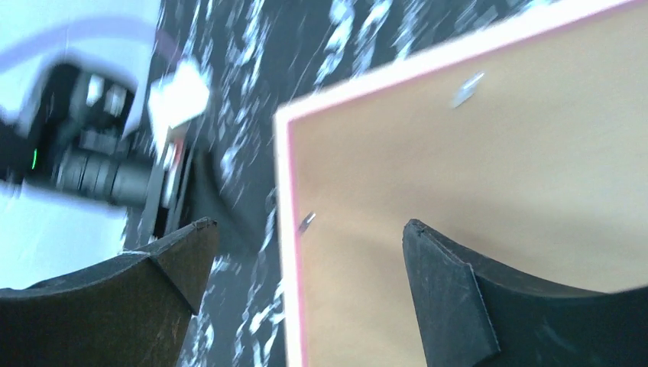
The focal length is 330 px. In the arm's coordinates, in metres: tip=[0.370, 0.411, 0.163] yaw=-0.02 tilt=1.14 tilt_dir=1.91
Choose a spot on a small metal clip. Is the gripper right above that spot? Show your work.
Small metal clip: pixel (466, 91)
Where the gripper would land: (422, 228)
Error right in the image ≈ 0.040 m
Error up in the image ≈ 0.103 m
Image right, in the arm's axes = (cos(yaw), sin(yaw)) = (cos(-0.02), sin(-0.02)) = (1.000, -0.020)
Image up, in the arm's axes = (-sin(yaw), cos(yaw)) = (0.020, 1.000)
Move = error right · image right + error up · image up = 0.040 · (1.000, -0.020) + 0.103 · (0.020, 1.000) = (0.042, 0.102) m
Target = tip + move = (0.370, 0.411) + (0.042, 0.102) = (0.412, 0.513) m
Distance to move = √(0.042² + 0.102²) = 0.110 m
Lined up (within 0.02 m)? 0.110 ≥ 0.02, so no
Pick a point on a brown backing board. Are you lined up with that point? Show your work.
Brown backing board: pixel (516, 170)
Where the gripper would land: (422, 228)
Error right in the image ≈ 0.067 m
Error up in the image ≈ 0.039 m
Image right, in the arm's axes = (cos(yaw), sin(yaw)) = (cos(-0.02), sin(-0.02)) = (1.000, -0.020)
Image up, in the arm's axes = (-sin(yaw), cos(yaw)) = (0.020, 1.000)
Move = error right · image right + error up · image up = 0.067 · (1.000, -0.020) + 0.039 · (0.020, 1.000) = (0.068, 0.038) m
Target = tip + move = (0.370, 0.411) + (0.068, 0.038) = (0.438, 0.449) m
Distance to move = √(0.068² + 0.038²) = 0.078 m
Lined up (within 0.02 m)? 0.078 ≥ 0.02, so no
